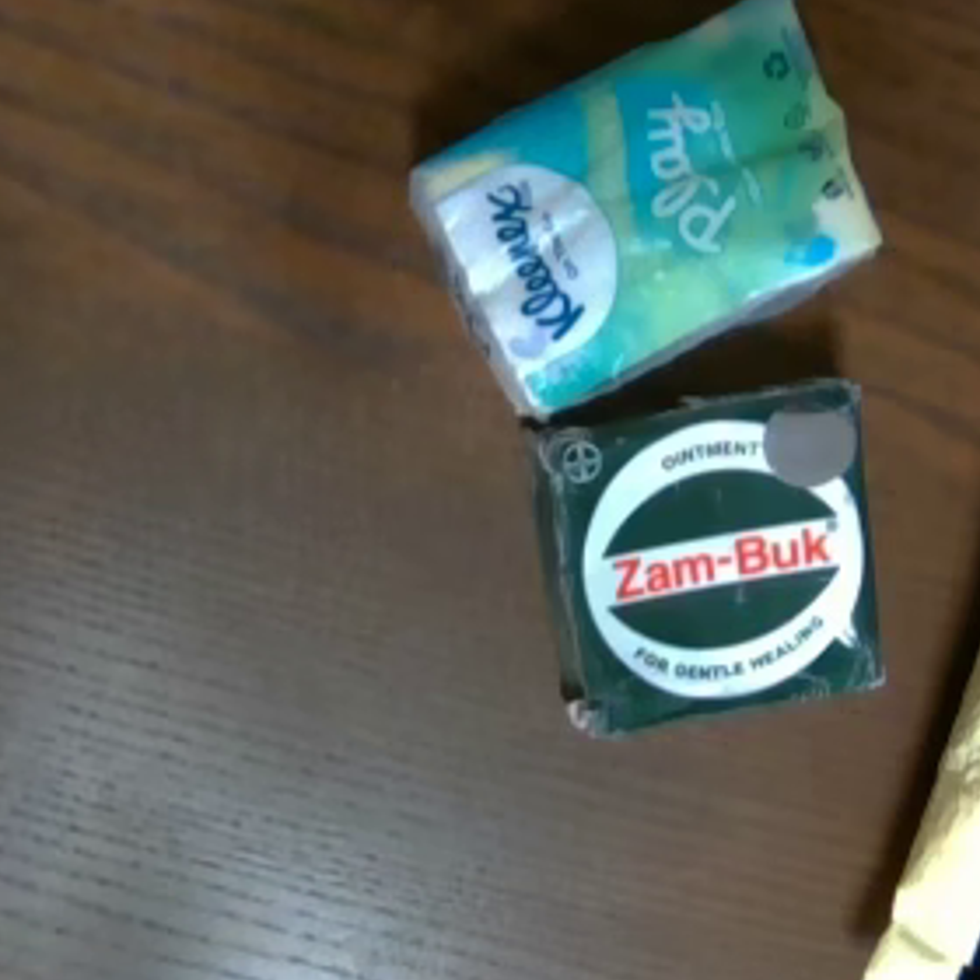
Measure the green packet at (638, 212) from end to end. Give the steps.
Actual span ≈ 7.6 cm
Edges: (461, 297), (840, 117)
Apparent span = √((840 - 461)² + (297 - 117)²) = 420 px
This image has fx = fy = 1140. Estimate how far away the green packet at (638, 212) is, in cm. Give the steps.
Distance = focal length · actual span / apparent span = 1140 · 7.6 / 420 = 20.6 cm
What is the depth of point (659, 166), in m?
0.202
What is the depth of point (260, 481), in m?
0.243
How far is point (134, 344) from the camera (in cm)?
23.7
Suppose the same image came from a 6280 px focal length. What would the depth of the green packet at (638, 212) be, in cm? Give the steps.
Distance = focal length · actual span / apparent span = 6280 · 7.6 / 420 = 113.6 cm
